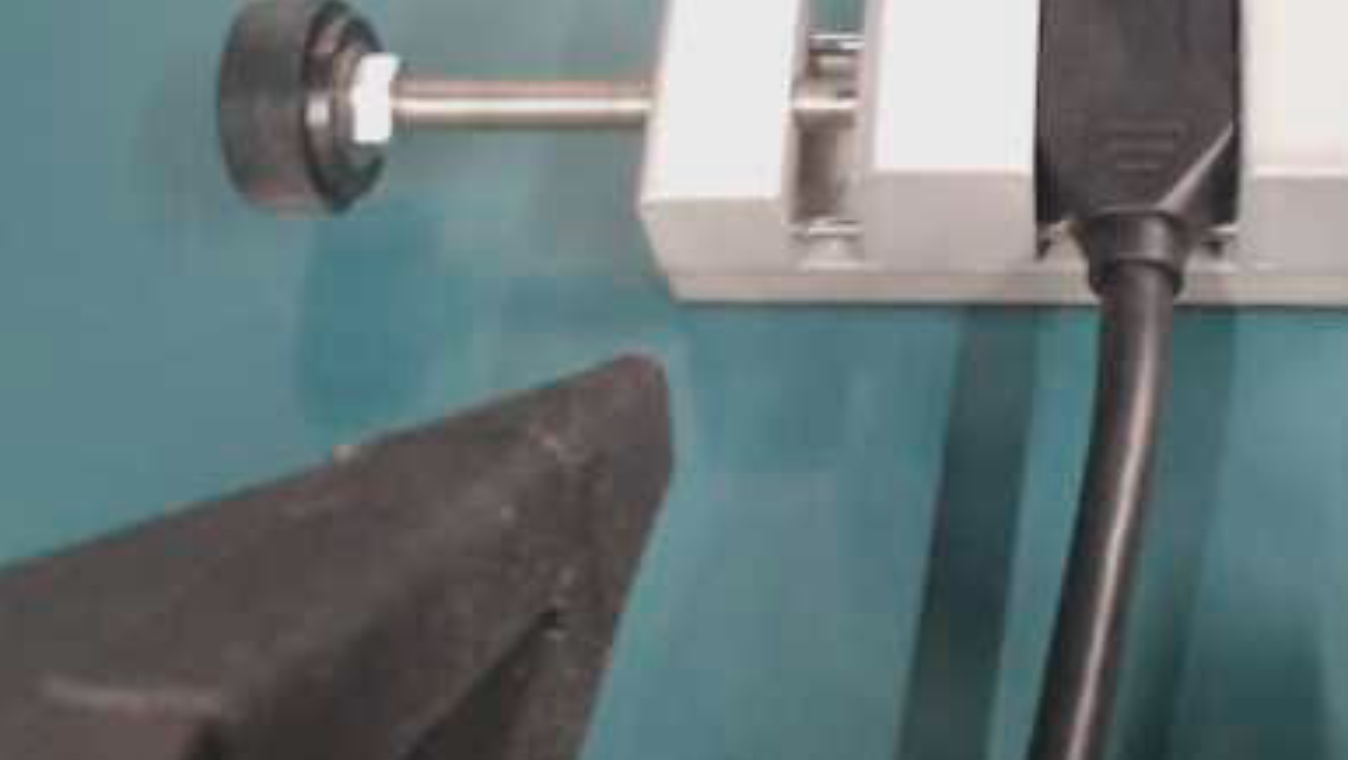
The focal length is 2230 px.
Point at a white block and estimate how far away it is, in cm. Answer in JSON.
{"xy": [947, 99], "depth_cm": 16.7}
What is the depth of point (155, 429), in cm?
19.0
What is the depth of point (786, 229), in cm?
17.2
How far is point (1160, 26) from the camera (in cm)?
17.0
